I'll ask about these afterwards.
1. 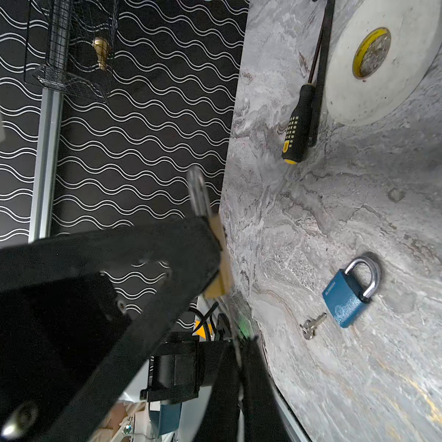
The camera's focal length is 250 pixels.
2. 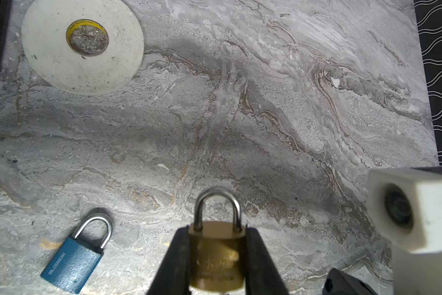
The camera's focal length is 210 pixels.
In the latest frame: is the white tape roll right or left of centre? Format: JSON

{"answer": "left"}

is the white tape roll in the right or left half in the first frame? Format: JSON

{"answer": "right"}

